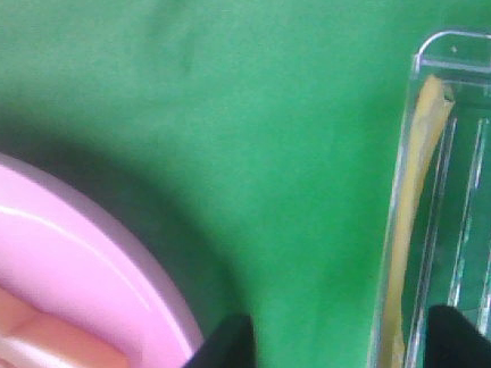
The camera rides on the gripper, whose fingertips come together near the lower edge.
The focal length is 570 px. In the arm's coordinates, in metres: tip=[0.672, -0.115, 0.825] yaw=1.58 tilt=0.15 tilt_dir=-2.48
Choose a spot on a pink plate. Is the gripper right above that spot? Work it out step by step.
Pink plate: pixel (41, 241)
Going straight down, the gripper lands at: (348, 234)
Offset right in the image ~ -0.107 m
Offset up in the image ~ -0.003 m
Image right, in the arm's axes = (cos(yaw), sin(yaw)) = (cos(1.58), sin(1.58)) = (-0.009, 1.000)
Image up, in the arm's axes = (-sin(yaw), cos(yaw)) = (-1.000, -0.009)
Move = offset right * image right + offset up * image up = -0.107 * (-0.009, 1.000) + (-0.003) * (-1.000, -0.009) = (0.004, -0.107) m
Target = tip + move = (0.672, -0.115) + (0.004, -0.107) = (0.676, -0.222) m
Distance to move = sqrt(0.004**2 + (-0.107)**2) = 0.107 m
Lined up (within 0.02 m)? 0.107 >= 0.02, so no
